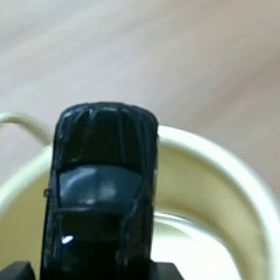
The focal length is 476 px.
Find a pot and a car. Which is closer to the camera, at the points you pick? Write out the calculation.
Pot: pixel (247, 192), depth ≈ 23.7 cm
Car: pixel (98, 234), depth ≈ 11.1 cm
Depths: 11.1 < 23.7
Answer: car
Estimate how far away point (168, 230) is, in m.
0.294
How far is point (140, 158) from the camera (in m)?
0.118
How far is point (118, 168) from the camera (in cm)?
11.7
